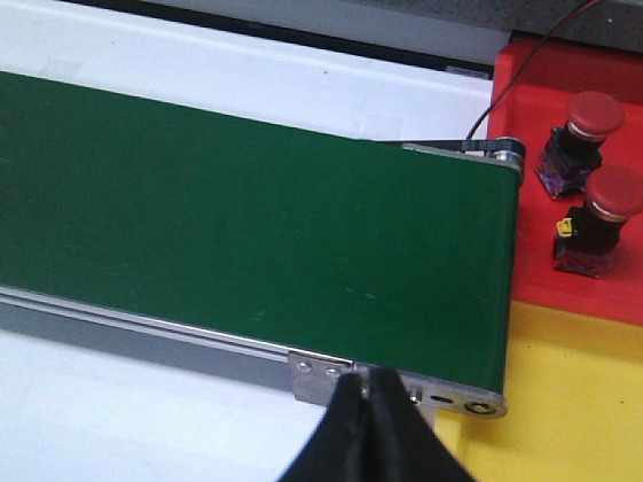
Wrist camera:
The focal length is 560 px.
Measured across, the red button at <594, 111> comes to 36 mm.
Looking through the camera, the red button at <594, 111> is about 377 mm away.
